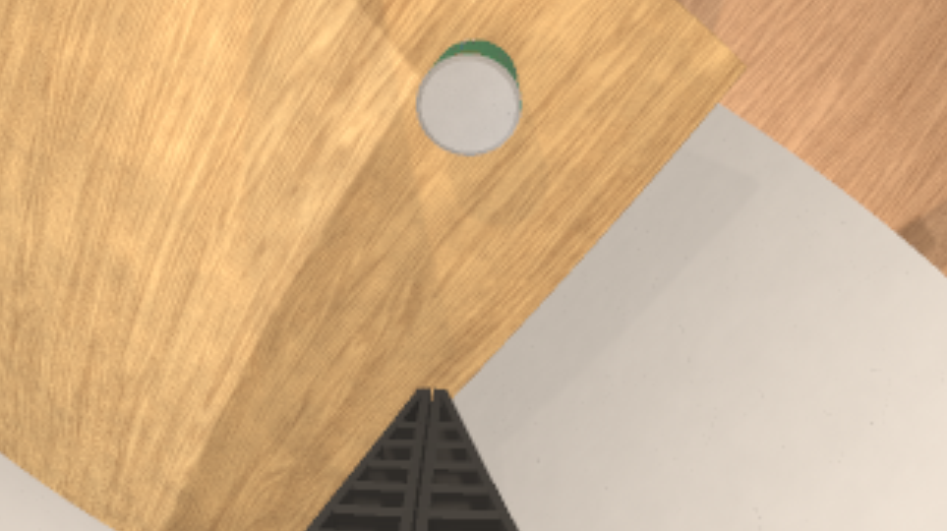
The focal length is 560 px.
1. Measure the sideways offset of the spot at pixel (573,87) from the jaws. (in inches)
right 3.6
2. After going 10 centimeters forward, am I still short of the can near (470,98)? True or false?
true
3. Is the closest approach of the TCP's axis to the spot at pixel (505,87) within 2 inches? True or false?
true
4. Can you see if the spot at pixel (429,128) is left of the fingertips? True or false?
true
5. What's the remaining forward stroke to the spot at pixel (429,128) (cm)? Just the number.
29.0
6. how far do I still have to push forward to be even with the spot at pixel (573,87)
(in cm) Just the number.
39.6
